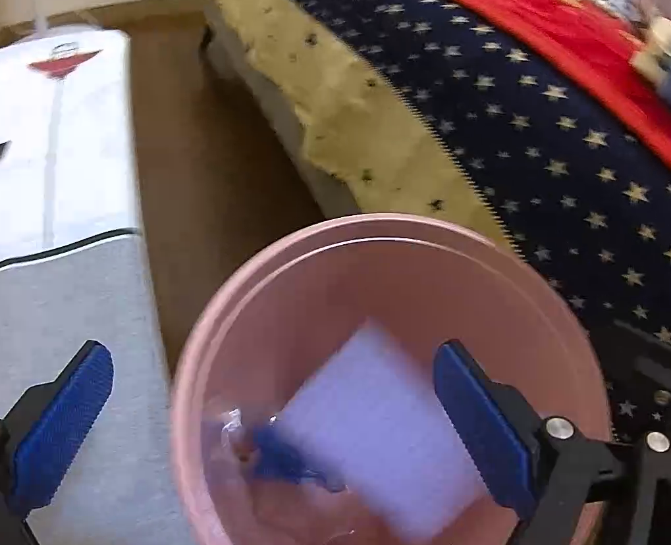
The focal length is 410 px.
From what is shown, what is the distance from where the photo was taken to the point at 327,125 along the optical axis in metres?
0.410

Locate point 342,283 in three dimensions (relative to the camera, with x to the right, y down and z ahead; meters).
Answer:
(0.005, 0.007, 0.268)

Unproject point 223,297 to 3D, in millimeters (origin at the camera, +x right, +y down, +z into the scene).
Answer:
(-55, 13, 197)

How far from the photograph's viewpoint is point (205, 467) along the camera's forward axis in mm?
160

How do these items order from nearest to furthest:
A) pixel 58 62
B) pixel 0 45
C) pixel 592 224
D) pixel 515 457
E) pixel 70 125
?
pixel 515 457 → pixel 592 224 → pixel 70 125 → pixel 58 62 → pixel 0 45

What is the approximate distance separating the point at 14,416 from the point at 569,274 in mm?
274

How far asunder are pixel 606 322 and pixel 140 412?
0.257 metres

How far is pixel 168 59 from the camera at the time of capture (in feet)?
3.251

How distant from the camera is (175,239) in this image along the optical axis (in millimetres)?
656

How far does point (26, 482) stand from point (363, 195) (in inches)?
15.16

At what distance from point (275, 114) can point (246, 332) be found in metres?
0.453

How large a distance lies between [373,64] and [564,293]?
25.2 cm

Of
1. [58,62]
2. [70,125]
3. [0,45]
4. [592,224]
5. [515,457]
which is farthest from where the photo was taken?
[0,45]

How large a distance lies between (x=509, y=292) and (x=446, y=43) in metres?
0.184

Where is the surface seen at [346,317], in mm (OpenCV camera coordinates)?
(8, 32, 289)

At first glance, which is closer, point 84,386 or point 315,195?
point 84,386

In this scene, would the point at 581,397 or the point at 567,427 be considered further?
the point at 581,397

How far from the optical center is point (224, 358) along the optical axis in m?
0.201

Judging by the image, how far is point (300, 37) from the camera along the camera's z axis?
44.3cm

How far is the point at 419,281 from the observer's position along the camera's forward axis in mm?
282

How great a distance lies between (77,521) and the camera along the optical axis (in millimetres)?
117

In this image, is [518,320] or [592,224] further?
[518,320]

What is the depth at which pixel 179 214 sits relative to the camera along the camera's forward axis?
691mm
